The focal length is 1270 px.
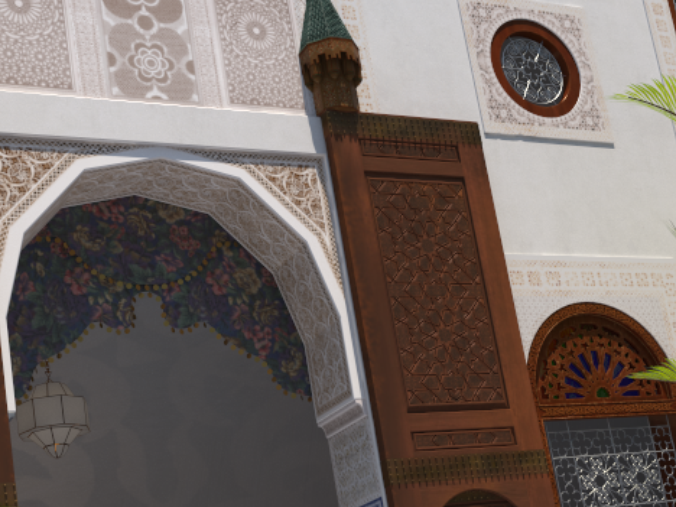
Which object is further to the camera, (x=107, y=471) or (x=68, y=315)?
(x=107, y=471)

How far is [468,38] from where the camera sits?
4.53m

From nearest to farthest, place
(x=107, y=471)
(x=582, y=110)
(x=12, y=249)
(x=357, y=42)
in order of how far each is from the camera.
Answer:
(x=12, y=249) → (x=357, y=42) → (x=582, y=110) → (x=107, y=471)

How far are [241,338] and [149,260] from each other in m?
0.38

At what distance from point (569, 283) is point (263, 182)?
3.74 feet

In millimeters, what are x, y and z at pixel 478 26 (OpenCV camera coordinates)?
(496, -788, 4574)

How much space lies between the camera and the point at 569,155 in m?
4.55

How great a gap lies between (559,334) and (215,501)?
231 cm

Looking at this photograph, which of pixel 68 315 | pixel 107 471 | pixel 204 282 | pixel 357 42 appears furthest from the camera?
pixel 107 471

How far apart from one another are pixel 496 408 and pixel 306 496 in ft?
7.96

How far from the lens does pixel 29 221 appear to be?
351 cm

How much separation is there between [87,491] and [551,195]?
2.57m

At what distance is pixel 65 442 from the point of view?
4770 millimetres

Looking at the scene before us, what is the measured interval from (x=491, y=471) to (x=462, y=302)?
549mm

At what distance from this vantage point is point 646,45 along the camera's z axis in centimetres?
495

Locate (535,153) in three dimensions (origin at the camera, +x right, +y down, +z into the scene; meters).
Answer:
(0.69, -0.34, 4.48)

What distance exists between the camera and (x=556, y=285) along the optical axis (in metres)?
4.29

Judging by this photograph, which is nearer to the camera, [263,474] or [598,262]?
[598,262]

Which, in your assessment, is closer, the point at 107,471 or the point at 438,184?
the point at 438,184

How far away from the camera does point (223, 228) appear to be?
13.5 feet

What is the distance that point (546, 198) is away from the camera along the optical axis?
442 centimetres

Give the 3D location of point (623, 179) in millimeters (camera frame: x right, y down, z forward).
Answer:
(1030, -260, 4626)

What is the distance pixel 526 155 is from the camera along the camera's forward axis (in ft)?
14.6
